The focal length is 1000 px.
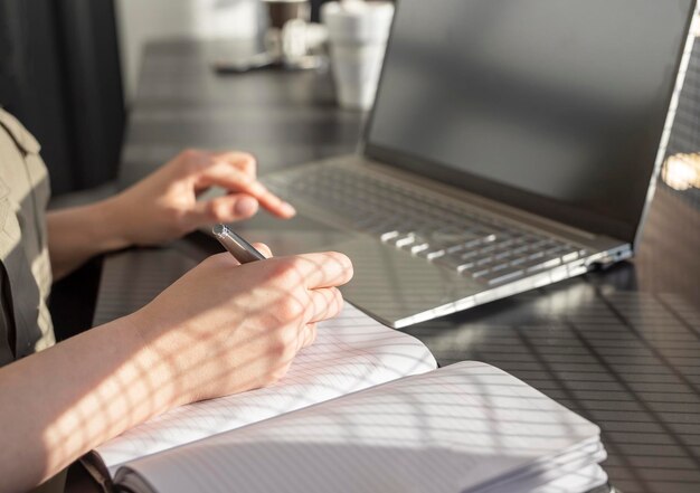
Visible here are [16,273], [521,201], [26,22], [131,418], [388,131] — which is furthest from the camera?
[26,22]

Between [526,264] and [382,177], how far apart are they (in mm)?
320

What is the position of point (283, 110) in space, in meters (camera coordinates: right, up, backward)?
(-0.11, 0.22, -1.62)

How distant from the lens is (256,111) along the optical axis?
63.2 inches

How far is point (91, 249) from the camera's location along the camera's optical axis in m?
1.03

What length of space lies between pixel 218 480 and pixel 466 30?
0.74 metres

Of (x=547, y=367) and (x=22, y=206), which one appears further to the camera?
(x=22, y=206)

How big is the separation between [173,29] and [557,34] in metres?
1.95

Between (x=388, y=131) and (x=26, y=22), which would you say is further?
(x=26, y=22)

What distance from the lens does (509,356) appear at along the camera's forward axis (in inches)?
29.6

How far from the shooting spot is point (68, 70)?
9.80ft

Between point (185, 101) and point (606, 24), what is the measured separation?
890 mm

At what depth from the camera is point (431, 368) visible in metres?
0.69

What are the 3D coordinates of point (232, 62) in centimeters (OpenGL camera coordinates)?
(-23, 36, -194)

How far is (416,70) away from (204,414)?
664mm

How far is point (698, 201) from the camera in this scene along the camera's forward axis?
116 cm

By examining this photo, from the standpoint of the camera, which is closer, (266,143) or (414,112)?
(414,112)

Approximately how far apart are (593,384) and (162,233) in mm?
492

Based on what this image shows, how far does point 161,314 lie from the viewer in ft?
2.23

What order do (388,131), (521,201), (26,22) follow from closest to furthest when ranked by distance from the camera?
(521,201) < (388,131) < (26,22)

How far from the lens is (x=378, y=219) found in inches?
40.1

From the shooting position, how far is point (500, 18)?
3.53 ft

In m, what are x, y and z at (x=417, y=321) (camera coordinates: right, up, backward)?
(0.05, -0.06, -0.80)
